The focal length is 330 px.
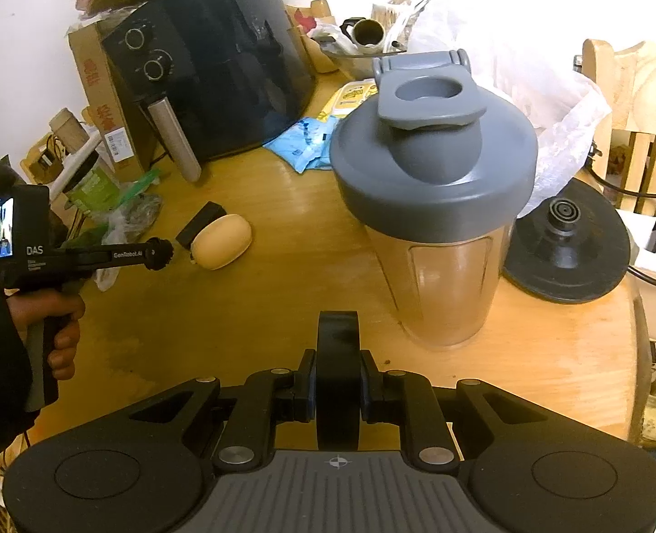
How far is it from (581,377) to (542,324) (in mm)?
56

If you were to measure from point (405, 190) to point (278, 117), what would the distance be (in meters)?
0.426

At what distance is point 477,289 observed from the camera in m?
0.174

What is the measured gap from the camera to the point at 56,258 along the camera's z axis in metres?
0.215

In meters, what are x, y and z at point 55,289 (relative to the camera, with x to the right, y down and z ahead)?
(-0.240, 0.018, 0.229)

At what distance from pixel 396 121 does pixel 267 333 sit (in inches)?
9.86

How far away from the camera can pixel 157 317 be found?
0.361 metres

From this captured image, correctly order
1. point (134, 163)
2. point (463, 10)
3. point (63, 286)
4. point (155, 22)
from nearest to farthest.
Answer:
point (63, 286) → point (463, 10) → point (155, 22) → point (134, 163)

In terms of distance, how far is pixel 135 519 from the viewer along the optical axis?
35 mm

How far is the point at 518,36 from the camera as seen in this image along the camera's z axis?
0.894 ft

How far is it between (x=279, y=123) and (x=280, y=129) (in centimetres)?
1.1

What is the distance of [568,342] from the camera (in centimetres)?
21.9

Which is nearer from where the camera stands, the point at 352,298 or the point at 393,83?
the point at 393,83

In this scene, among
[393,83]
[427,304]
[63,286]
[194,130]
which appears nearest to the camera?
[393,83]

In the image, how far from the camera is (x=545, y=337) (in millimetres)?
228

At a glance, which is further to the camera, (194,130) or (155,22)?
(194,130)

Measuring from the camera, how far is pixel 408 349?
26.0cm

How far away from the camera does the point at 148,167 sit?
0.582 m

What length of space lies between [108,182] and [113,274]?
0.203m

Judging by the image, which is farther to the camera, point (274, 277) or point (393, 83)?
point (274, 277)

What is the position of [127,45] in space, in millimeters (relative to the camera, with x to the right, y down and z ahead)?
(-272, -299, 327)

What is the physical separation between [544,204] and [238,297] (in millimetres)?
311

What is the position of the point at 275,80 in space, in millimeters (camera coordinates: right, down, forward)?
(-78, -274, 444)
